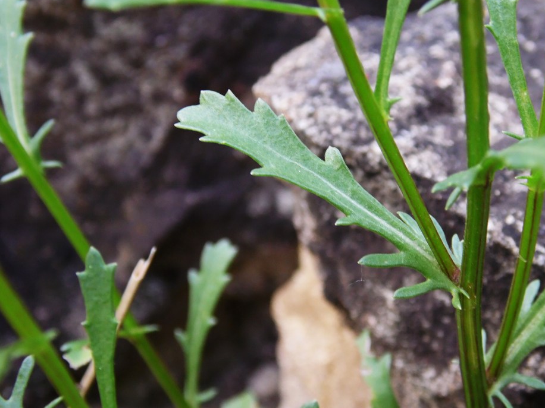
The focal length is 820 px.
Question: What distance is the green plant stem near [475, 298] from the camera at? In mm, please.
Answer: 128 mm

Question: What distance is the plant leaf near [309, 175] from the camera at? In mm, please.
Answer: 131 mm

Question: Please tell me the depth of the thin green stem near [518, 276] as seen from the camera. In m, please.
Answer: 0.137 m

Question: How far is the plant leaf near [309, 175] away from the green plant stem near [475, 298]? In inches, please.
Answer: 1.3 in

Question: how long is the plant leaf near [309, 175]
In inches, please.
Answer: 2.0 in

